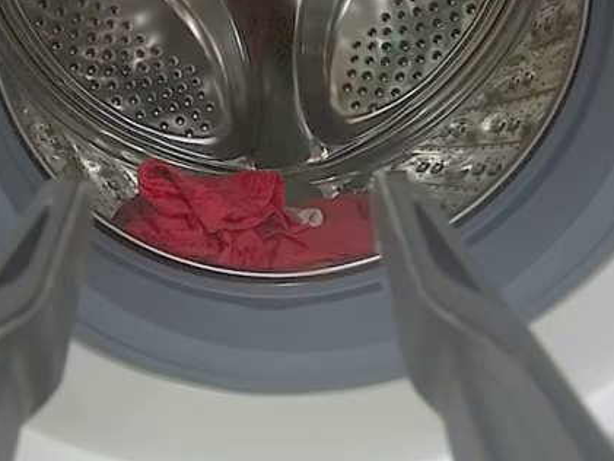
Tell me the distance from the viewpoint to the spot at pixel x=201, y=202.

I'd say 45.7 cm.

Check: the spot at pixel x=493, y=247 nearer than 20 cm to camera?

No.

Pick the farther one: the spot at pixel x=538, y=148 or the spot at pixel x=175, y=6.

I think the spot at pixel x=175, y=6.

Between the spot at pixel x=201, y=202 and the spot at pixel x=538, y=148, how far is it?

roughly 20.3 cm

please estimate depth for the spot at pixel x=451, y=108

It's about 70.7 cm away.

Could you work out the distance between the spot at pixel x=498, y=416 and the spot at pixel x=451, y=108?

Around 66.2 cm, point to point.

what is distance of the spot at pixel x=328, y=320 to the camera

Approximately 41.2 cm.

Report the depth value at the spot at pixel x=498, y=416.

Roughly 7.0 cm from the viewpoint.

